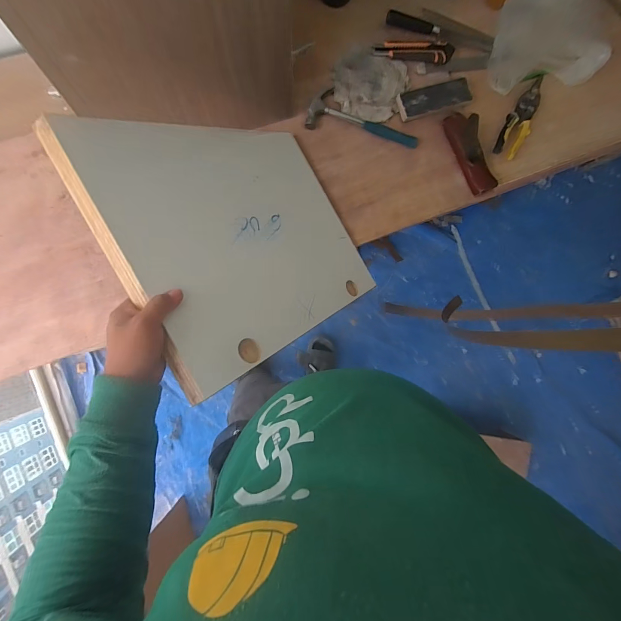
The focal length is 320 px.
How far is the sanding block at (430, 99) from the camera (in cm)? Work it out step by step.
Edge pixels: (398, 109), (469, 89)
Actual span ≈ 17.1 cm
Apparent span = √((469 - 398)² + (109 - 89)²) = 74 px
Distance from the camera = focal length × actual span / apparent span = 320 × 17.1 / 74 = 73.9 cm
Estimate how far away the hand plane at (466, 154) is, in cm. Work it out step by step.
Edge pixels: (457, 112), (486, 193)
Actual span ≈ 19.7 cm
Apparent span = √((486 - 457)² + (193 - 112)²) = 86 px
Distance from the camera = focal length × actual span / apparent span = 320 × 19.7 / 86 = 73.3 cm
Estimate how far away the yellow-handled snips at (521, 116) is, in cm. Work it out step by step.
Edge pixels: (544, 73), (508, 158)
Actual span ≈ 21.6 cm
Apparent span = √((544 - 508)² + (158 - 73)²) = 92 px
Distance from the camera = focal length × actual span / apparent span = 320 × 21.6 / 92 = 75.1 cm
